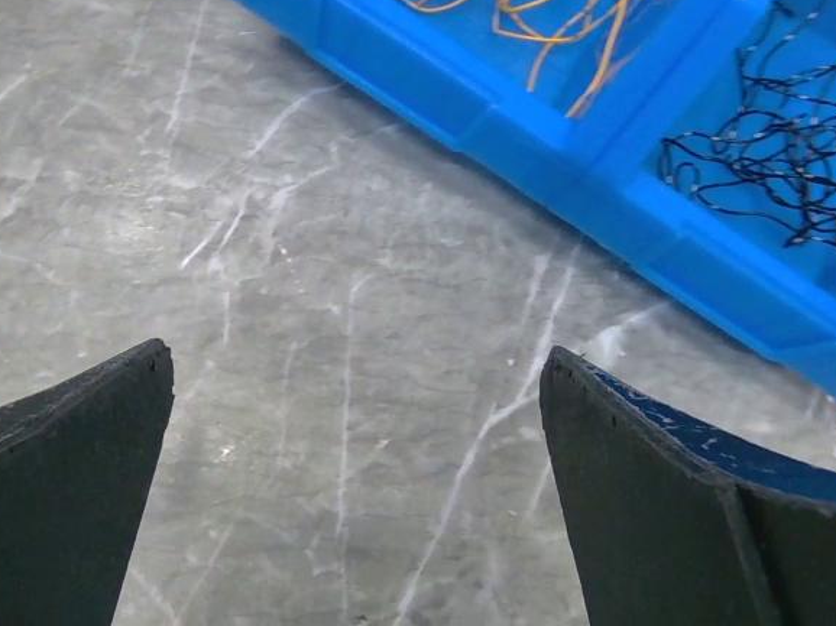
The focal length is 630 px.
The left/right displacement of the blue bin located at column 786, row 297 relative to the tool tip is 152 millimeters to the right.
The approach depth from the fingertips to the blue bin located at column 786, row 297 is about 59 millimeters.
